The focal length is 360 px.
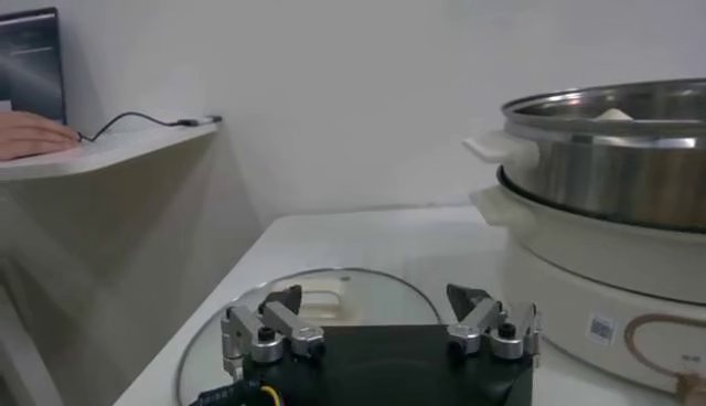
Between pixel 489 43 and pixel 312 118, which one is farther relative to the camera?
pixel 312 118

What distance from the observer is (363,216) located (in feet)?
2.395

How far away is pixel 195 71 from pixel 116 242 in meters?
0.462

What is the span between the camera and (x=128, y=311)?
3.053ft

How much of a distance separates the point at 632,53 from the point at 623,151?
0.499 meters

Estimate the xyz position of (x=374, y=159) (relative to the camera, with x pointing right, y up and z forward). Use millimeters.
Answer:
(36, 93, 722)

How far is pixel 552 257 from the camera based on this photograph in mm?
321

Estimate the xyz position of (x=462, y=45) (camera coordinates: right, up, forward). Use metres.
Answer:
(0.185, 0.280, 0.629)

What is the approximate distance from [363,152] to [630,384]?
537 millimetres

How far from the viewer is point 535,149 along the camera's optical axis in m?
0.301

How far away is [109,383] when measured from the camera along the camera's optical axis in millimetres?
1033

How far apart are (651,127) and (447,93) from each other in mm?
460

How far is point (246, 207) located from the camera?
793 mm

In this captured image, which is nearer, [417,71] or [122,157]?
[122,157]

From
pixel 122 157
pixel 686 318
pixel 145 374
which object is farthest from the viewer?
pixel 122 157

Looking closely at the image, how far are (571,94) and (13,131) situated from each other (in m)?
0.746

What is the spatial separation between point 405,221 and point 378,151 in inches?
5.80

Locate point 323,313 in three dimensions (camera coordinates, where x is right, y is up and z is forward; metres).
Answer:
(-0.035, -0.114, 0.385)

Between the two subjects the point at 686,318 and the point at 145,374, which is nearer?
the point at 686,318

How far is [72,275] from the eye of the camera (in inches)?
35.98

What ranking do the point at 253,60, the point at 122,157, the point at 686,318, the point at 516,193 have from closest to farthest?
the point at 686,318 < the point at 516,193 < the point at 122,157 < the point at 253,60

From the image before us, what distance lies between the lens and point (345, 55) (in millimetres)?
661

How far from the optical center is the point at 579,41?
0.601m
